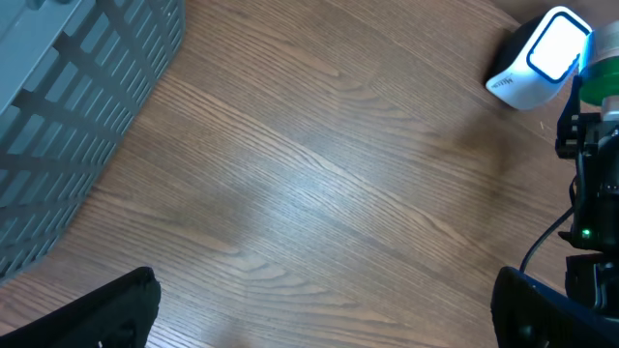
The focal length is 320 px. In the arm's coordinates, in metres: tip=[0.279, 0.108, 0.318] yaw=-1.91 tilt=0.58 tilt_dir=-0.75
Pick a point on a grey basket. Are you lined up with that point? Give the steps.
Grey basket: at (89, 49)
Spot straight below the gripper: (246, 217)
Error right in the picture ≈ -0.110 m
Error up in the picture ≈ 0.117 m
Picture right, in the arm's axes = (cos(yaw), sin(yaw)) = (cos(-1.91), sin(-1.91)) = (-0.333, -0.943)
Picture up, in the arm's axes = (-sin(yaw), cos(yaw)) = (0.943, -0.333)
Move = error right · picture right + error up · picture up = -0.110 · (-0.333, -0.943) + 0.117 · (0.943, -0.333) = (0.147, 0.065) m
New position = tip + move = (0.279, 0.108) + (0.147, 0.065) = (0.426, 0.173) m
Length of the move = √(0.147² + 0.065²) = 0.161 m
Lined up (within 0.02 m)? 0.161 ≥ 0.02, so no
